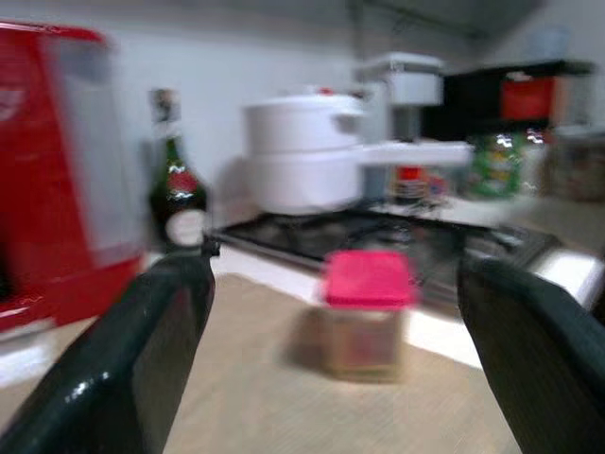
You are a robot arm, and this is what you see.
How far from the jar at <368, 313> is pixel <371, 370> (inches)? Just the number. 1.9
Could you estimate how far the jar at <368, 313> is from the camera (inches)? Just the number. 10.2
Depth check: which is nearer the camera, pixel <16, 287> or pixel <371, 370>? pixel <371, 370>
